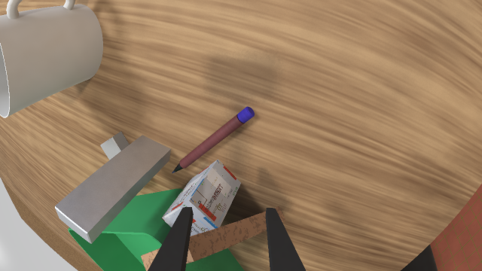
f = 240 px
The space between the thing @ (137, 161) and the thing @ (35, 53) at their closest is 85 mm.
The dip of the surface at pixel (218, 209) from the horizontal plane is 90°.
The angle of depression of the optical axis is 59°.
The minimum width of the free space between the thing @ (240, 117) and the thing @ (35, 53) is 130 mm.
